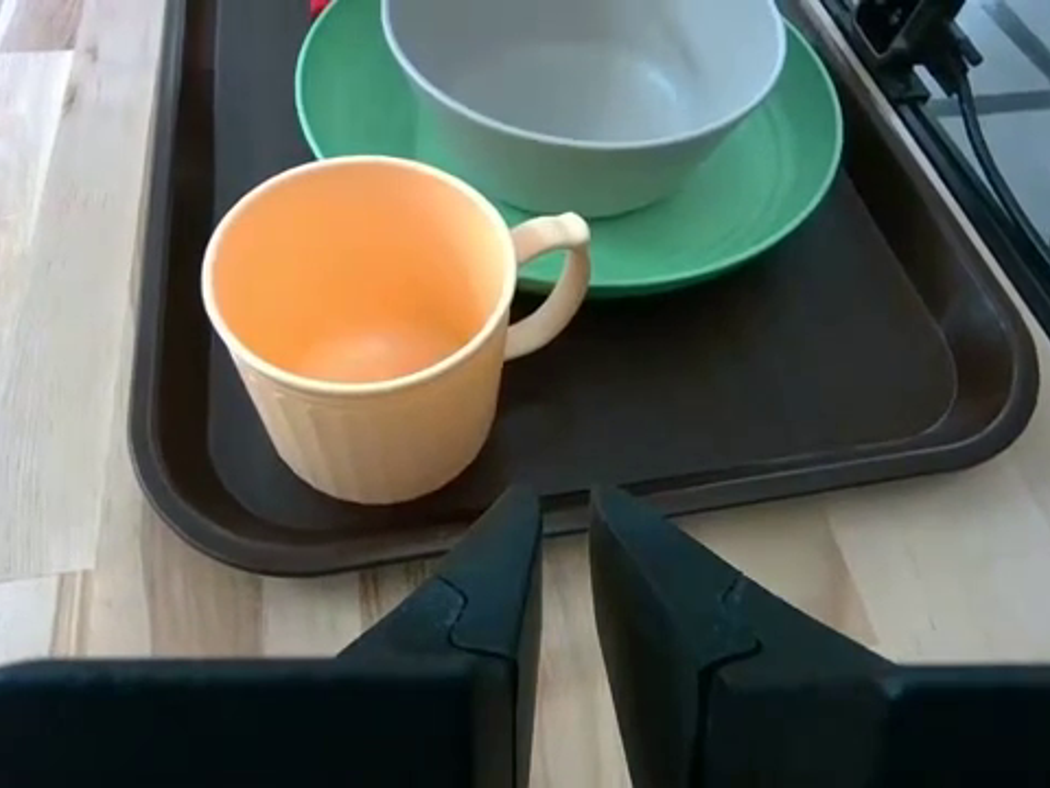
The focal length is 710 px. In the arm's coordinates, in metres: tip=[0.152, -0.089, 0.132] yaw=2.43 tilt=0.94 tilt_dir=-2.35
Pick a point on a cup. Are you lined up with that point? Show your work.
Cup: pixel (364, 255)
Where the gripper would land if lowered straight down: (501, 700)
Gap right in the picture ~ -0.053 m
Gap up in the picture ~ 0.127 m
Picture right, in the arm's axes = (cos(yaw), sin(yaw)) = (cos(2.43), sin(2.43)) = (-0.757, 0.653)
Picture up, in the arm's axes = (-sin(yaw), cos(yaw)) = (-0.653, -0.757)
Move = gap right * picture right + gap up * picture up = -0.053 * (-0.757, 0.653) + 0.127 * (-0.653, -0.757) = (-0.043, -0.131) m
Target = tip + move = (0.152, -0.089) + (-0.043, -0.131) = (0.109, -0.220) m
Distance to move = sqrt((-0.043)**2 + (-0.131)**2) = 0.138 m
Lined up (within 0.02 m)? 0.138 >= 0.02, so no
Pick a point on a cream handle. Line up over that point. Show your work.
Cream handle: pixel (550, 233)
Where the gripper would land if lowered straight down: (501, 700)
Gap right in the picture ~ 0.007 m
Gap up in the picture ~ 0.121 m
Picture right, in the arm's axes = (cos(yaw), sin(yaw)) = (cos(2.43), sin(2.43)) = (-0.757, 0.653)
Picture up, in the arm's axes = (-sin(yaw), cos(yaw)) = (-0.653, -0.757)
Move = gap right * picture right + gap up * picture up = 0.007 * (-0.757, 0.653) + 0.121 * (-0.653, -0.757) = (-0.084, -0.087) m
Target = tip + move = (0.152, -0.089) + (-0.084, -0.087) = (0.068, -0.176) m
Distance to move = sqrt((-0.084)**2 + (-0.087)**2) = 0.121 m
Already lined up (within 0.02 m)? 0.121 >= 0.02, so no
